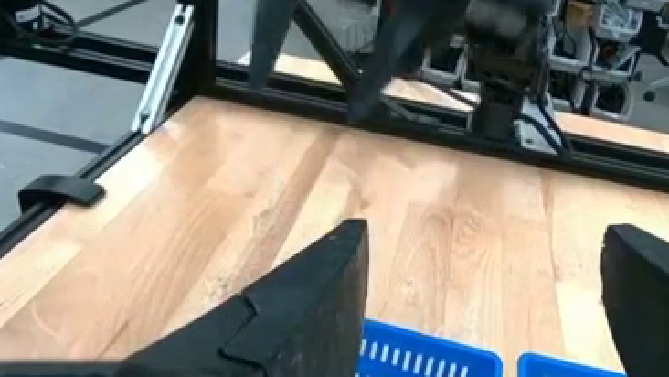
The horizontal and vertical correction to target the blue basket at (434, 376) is 0.00 m to the left and 0.20 m down.
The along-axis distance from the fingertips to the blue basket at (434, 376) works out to 0.19 m.
